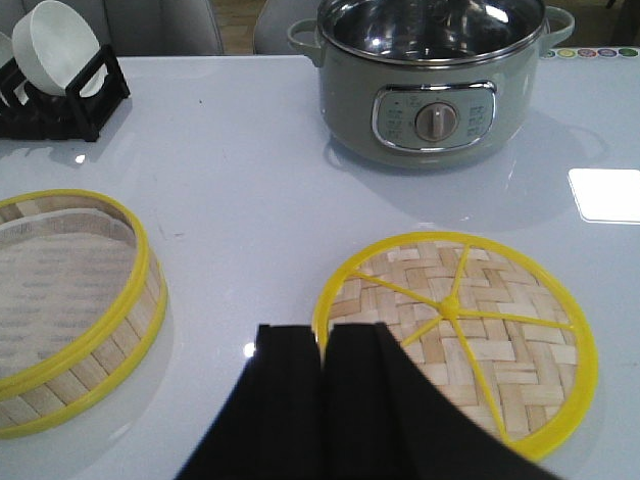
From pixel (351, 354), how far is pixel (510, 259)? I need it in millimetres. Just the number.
389
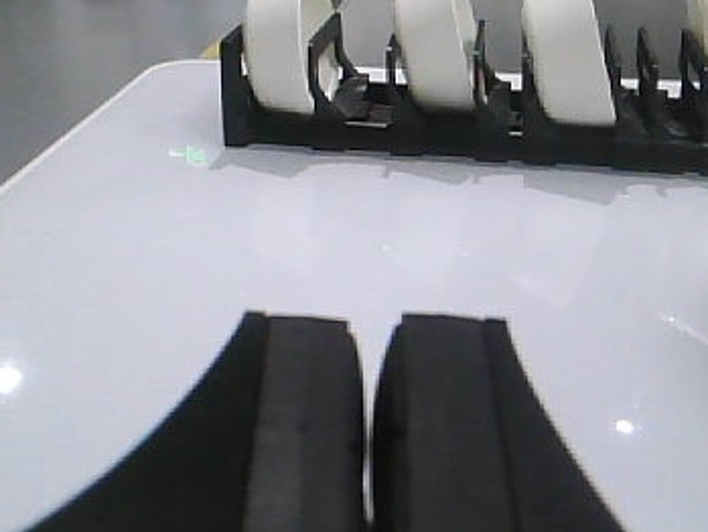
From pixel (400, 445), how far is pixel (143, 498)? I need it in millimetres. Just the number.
24
